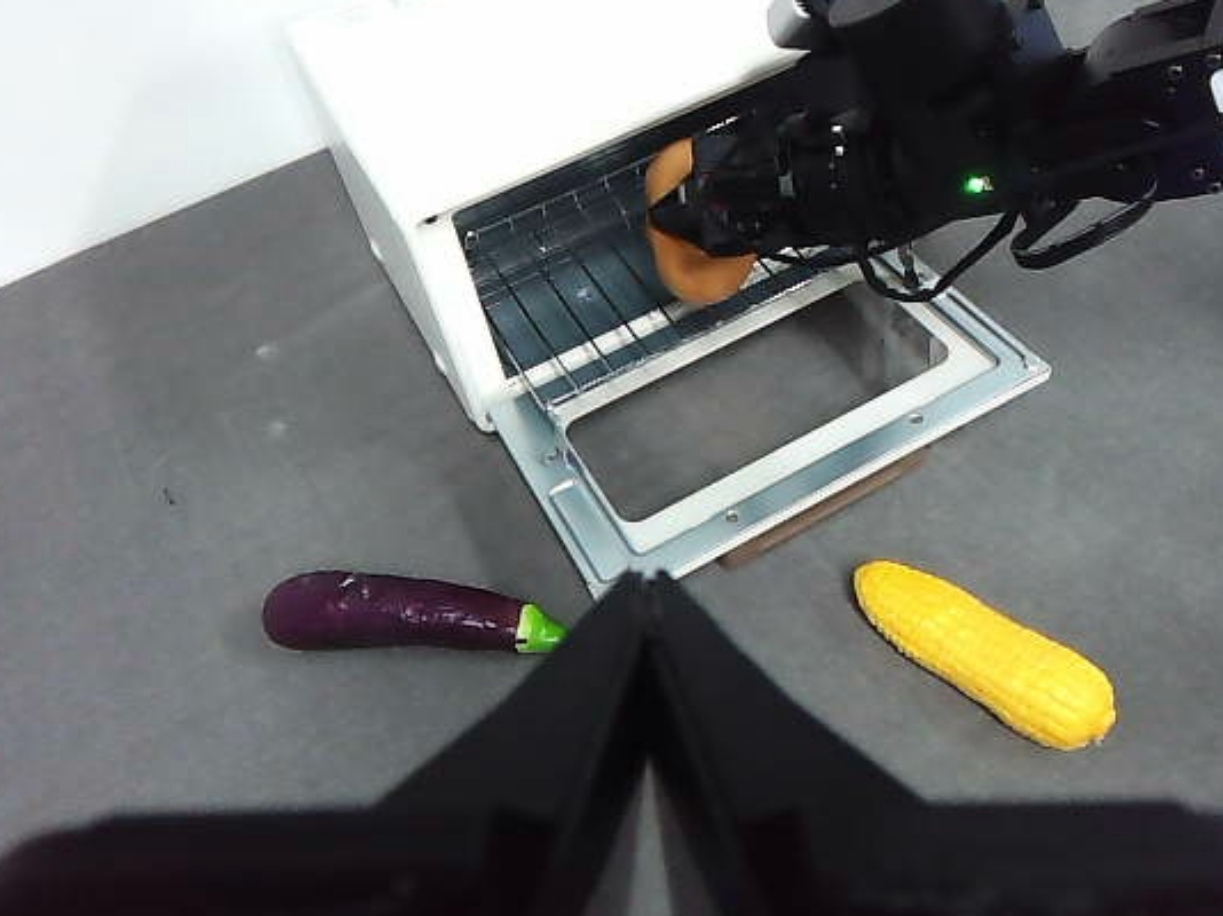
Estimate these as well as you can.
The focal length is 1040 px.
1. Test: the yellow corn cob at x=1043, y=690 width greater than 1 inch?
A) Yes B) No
A
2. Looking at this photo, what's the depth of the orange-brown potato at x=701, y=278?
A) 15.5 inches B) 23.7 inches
B
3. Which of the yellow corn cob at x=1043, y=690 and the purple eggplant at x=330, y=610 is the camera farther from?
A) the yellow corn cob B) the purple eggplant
B
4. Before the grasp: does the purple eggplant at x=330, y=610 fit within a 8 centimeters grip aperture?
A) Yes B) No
A
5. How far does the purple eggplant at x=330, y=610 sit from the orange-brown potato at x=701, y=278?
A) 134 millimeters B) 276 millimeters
B
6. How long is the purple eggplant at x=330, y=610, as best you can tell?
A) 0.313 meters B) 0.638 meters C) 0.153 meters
C
